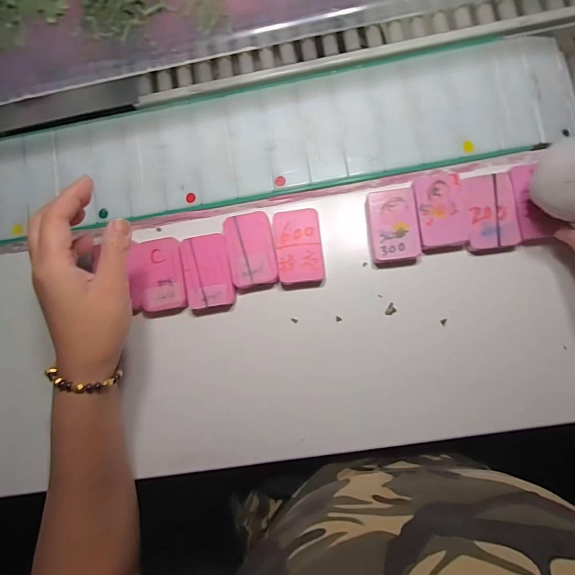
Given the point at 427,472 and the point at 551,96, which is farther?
the point at 551,96

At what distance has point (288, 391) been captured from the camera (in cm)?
36.1

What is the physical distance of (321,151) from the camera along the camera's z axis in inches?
14.61

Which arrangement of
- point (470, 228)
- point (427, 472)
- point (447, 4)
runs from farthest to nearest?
point (447, 4) → point (470, 228) → point (427, 472)

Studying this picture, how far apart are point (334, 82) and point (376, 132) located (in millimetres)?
71

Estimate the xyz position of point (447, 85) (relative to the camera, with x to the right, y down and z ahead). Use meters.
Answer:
(0.161, -0.203, 0.364)

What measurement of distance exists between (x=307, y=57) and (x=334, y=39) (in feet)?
0.12

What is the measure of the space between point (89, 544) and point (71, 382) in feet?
0.43

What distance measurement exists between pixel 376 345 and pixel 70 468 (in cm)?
27.7

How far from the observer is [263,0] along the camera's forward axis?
0.37m

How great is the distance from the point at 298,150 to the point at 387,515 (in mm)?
326

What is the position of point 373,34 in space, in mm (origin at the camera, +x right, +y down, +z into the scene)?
(92, -271, 388)

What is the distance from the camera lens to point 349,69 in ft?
1.24

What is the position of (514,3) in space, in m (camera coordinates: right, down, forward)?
(0.237, -0.295, 0.377)

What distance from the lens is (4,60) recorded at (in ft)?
1.01

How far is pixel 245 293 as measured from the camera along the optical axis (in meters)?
0.38

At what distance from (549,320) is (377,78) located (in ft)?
0.96

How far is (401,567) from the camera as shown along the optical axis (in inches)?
8.39

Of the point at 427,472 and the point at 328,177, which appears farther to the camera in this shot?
the point at 328,177

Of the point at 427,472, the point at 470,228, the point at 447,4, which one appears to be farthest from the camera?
the point at 447,4

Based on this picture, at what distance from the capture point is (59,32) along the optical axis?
30.1 centimetres

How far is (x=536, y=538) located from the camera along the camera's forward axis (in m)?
0.22

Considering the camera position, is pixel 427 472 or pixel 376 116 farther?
pixel 376 116
